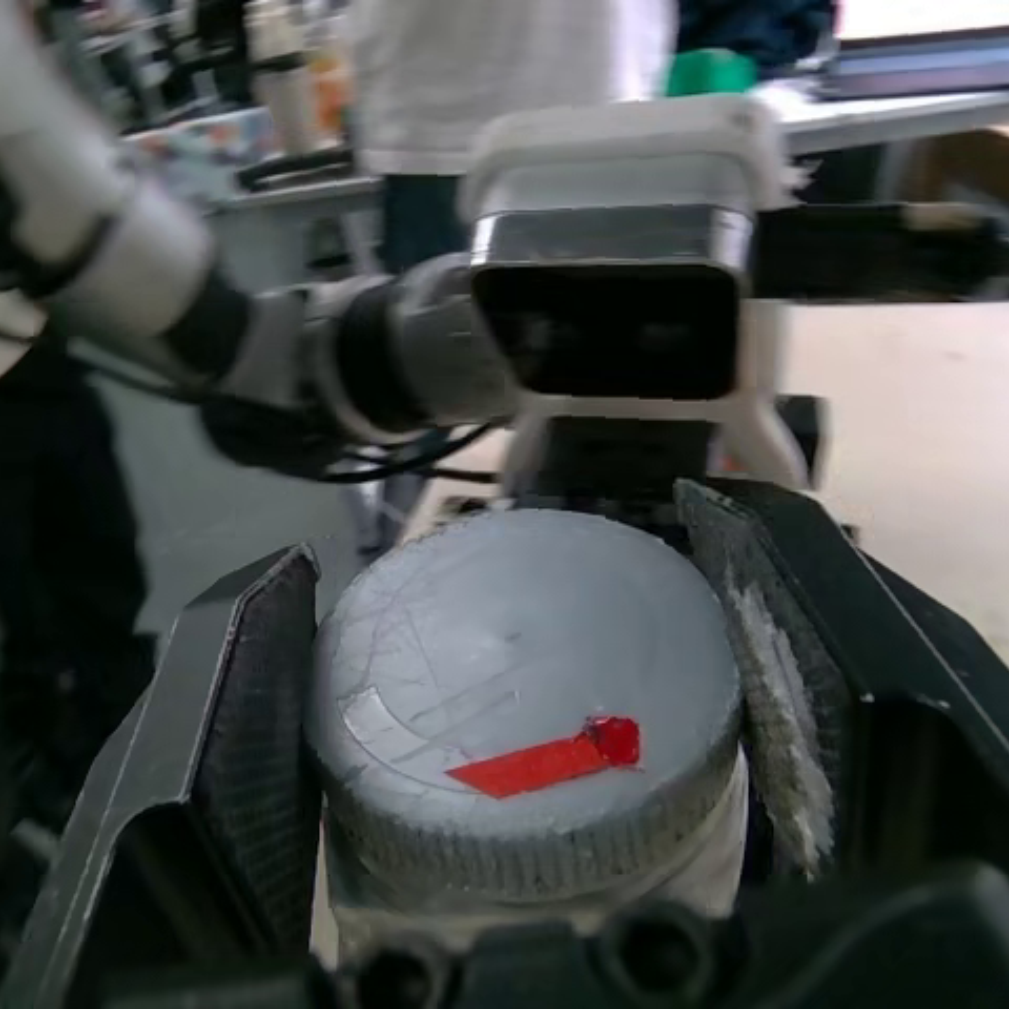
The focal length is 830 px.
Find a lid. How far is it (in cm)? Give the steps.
Position in the image: (520, 684)
Edges: (310, 705), (738, 705)
Size in pixels = 738 - 310 = 428 px
True size: about 4.2 cm
Distance = focal length * true size / size in pixels = 830 * 4.2 / 428 = 8.1 cm
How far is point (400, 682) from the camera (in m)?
0.09
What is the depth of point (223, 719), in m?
0.07
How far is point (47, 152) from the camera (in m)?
0.24
